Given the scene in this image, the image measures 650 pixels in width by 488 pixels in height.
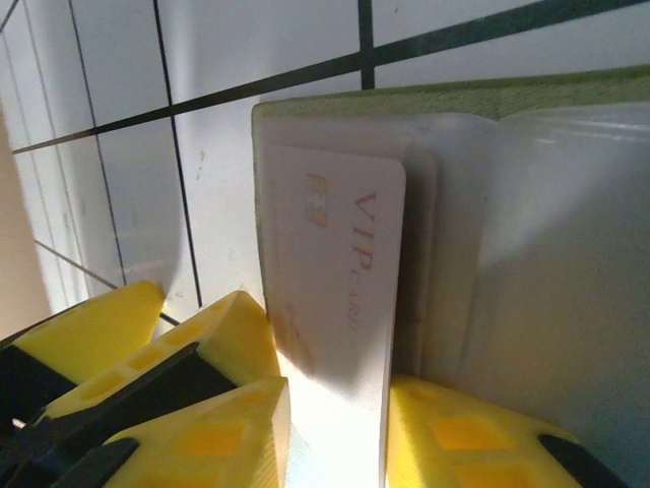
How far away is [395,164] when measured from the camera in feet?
0.24

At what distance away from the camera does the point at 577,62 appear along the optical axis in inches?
2.40

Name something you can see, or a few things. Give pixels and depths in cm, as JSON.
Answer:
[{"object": "white card", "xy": [335, 255], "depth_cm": 9.4}]

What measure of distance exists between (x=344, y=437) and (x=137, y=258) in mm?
167

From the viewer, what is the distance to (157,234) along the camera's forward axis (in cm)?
19.5

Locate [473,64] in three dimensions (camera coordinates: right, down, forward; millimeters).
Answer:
(27, -33, 72)

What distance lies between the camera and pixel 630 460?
0.216ft

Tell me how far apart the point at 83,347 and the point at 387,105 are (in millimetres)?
177

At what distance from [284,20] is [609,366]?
10.4cm

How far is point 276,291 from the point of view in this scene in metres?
0.12

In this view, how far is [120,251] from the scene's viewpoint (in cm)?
24.4

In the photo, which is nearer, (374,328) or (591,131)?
(591,131)

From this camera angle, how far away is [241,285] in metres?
0.15

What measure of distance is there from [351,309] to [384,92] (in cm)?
4.9

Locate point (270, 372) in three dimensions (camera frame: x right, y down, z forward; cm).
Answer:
(-1.6, 3.6, 11.6)

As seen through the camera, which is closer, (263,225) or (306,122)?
(306,122)

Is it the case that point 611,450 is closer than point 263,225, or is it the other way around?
point 611,450

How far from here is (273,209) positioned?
113 mm
